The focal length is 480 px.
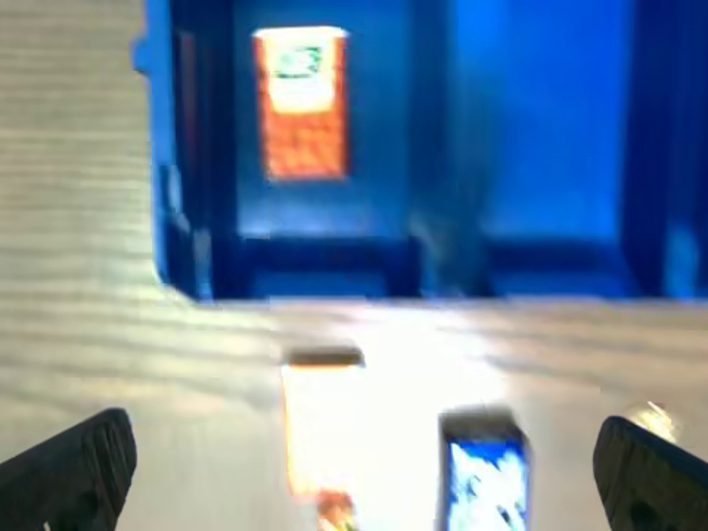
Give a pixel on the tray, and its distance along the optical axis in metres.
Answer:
(540, 273), 0.215 metres

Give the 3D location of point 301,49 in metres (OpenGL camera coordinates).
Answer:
(-0.022, 0.091, -0.201)

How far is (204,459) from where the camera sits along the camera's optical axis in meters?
0.244

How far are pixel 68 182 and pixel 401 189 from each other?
0.160 meters

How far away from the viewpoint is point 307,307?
0.777ft

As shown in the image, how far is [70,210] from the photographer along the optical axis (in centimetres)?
23.0

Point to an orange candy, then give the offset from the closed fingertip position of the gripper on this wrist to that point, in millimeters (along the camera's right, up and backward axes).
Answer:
(301, 101), offset (-22, 104, -103)

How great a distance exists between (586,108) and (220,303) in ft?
0.630

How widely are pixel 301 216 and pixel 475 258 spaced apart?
0.276ft

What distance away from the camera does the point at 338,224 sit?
0.228 metres

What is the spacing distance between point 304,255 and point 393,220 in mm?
45

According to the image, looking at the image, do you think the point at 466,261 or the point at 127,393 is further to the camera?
the point at 127,393

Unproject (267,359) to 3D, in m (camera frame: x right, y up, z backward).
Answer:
(-0.043, -0.047, -0.240)

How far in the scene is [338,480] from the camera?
0.808ft

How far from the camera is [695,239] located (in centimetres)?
19.0

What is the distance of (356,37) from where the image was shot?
0.721 feet

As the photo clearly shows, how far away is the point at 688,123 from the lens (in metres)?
0.186
